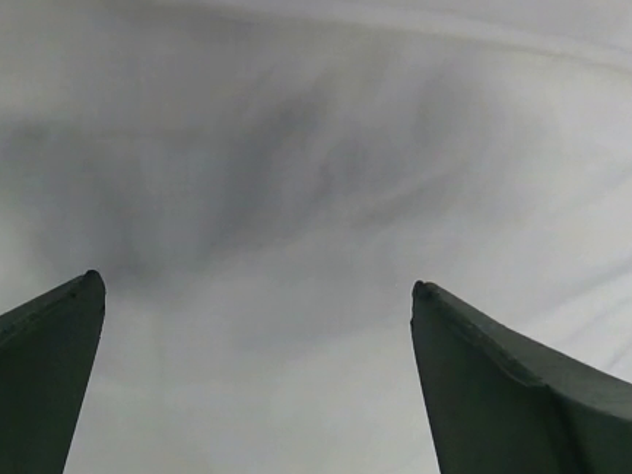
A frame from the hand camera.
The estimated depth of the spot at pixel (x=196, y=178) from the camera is 15.2 cm.
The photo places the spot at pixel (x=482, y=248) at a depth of 20.0 cm.
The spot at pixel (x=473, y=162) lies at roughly 17.5 cm from the camera.
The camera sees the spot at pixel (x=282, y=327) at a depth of 19.6 cm.
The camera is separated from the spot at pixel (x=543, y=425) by 7.9 cm.
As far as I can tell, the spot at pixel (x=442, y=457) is 12.7 cm from the camera.
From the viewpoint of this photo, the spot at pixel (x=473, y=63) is 15.4 cm away.
